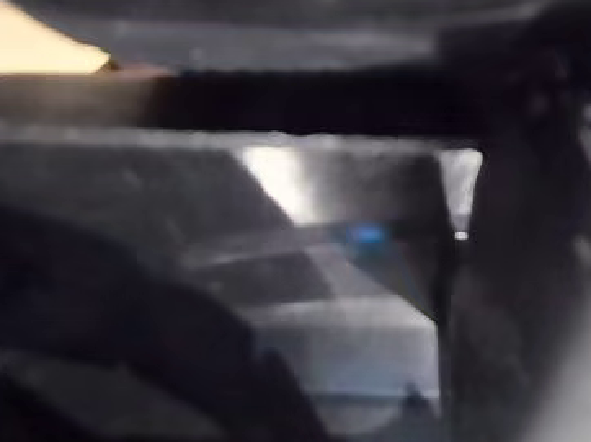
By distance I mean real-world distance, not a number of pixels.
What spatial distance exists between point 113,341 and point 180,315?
2.1 centimetres

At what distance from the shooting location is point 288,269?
0.12 meters

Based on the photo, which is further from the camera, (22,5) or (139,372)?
(139,372)

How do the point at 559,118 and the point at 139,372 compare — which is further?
the point at 139,372

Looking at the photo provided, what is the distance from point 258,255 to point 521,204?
76 millimetres

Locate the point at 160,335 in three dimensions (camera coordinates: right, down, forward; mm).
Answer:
(-34, 30, 137)

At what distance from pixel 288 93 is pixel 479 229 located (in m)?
0.04

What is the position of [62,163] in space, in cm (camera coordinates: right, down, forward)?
(-4.5, -1.1, 10.3)

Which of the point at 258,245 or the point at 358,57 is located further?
the point at 258,245

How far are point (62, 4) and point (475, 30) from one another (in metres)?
0.04

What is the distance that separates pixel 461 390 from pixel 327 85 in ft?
0.17

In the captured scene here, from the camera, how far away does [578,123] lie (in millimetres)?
39

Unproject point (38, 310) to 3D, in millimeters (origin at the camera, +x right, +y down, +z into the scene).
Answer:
(-63, 22, 135)

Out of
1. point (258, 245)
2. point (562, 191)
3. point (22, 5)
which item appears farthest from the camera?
point (258, 245)

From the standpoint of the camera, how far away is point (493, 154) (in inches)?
2.24

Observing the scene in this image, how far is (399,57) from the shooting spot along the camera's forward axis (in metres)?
0.05

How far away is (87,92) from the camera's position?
89mm

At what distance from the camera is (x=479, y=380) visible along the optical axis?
6.5 centimetres

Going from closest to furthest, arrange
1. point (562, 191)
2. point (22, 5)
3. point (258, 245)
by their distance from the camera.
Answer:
point (562, 191), point (22, 5), point (258, 245)

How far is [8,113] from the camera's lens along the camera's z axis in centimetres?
9.5

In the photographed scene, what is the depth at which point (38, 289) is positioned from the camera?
130 mm

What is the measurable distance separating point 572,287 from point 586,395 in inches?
0.59

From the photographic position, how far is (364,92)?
0.251 feet
